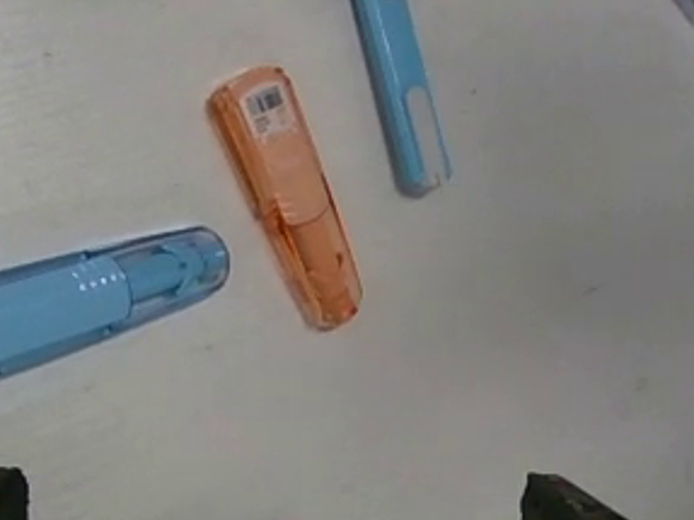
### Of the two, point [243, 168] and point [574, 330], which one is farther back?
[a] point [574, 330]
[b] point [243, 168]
a

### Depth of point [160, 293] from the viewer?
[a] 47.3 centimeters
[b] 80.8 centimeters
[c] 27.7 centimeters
c

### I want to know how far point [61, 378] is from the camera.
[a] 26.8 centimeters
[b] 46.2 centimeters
a

